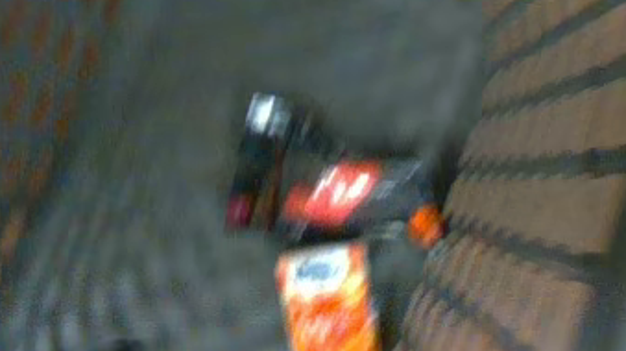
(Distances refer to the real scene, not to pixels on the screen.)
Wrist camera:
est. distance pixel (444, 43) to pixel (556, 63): 14.0 cm.
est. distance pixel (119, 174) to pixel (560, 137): 27.6 cm.
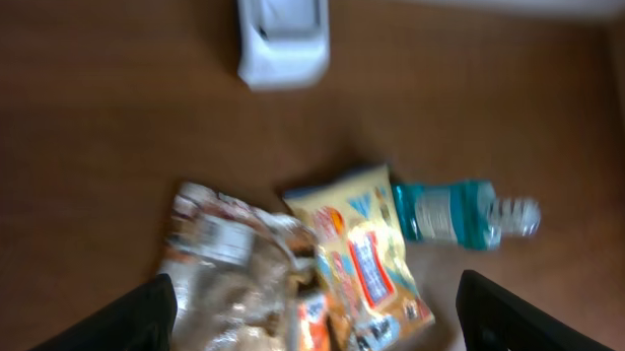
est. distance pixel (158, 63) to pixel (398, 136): 31.5 cm.
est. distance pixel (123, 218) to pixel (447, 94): 47.4 cm.
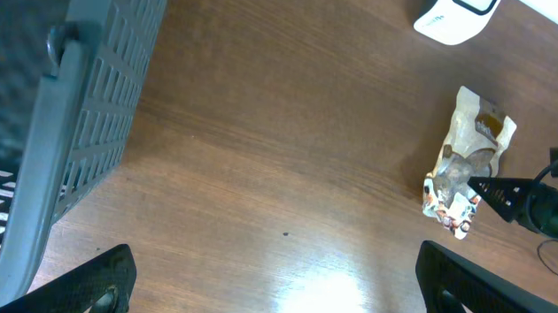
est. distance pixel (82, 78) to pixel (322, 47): 35.8 cm.
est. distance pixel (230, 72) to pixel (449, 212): 41.6 cm.
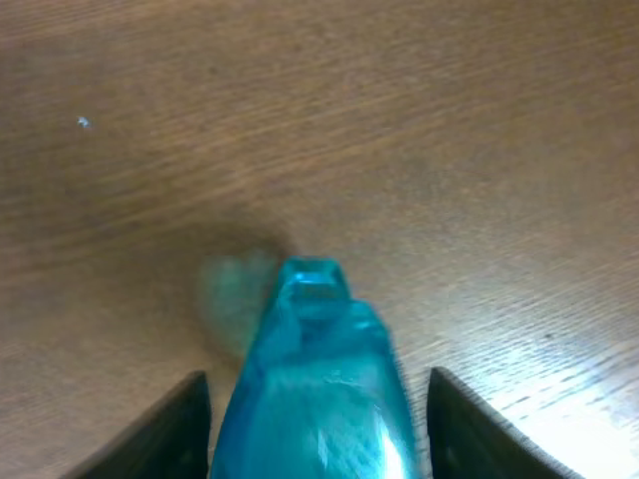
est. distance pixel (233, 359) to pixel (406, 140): 14.5 cm.
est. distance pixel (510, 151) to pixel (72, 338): 24.7 cm.
